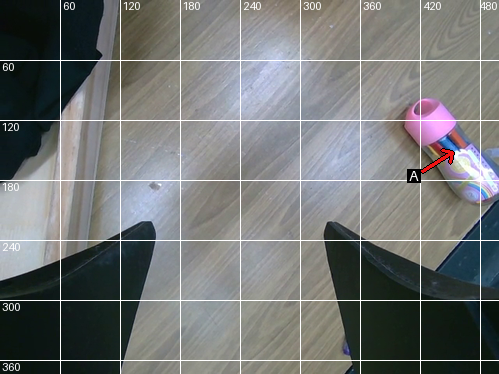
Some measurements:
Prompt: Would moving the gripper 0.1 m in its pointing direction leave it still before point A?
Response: Yes.

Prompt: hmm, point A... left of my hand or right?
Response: To line up with point A, the gripper must shift right.

